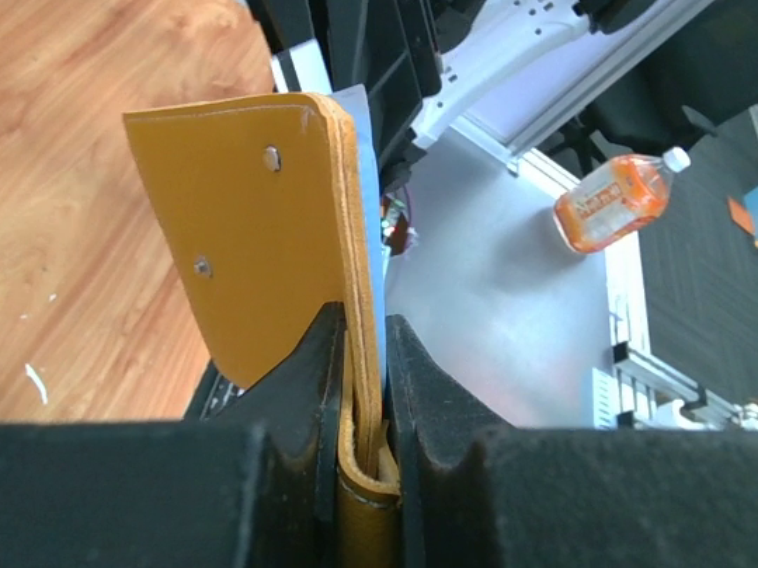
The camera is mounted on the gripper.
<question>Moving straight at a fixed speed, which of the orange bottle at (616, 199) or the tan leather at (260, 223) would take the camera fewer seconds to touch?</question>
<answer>The tan leather.</answer>
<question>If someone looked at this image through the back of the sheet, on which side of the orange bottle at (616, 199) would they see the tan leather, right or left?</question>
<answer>Right.</answer>
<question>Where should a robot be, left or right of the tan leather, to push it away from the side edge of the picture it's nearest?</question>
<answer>Left.</answer>
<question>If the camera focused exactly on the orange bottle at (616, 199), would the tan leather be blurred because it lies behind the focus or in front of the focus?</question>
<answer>In front of the focus.</answer>
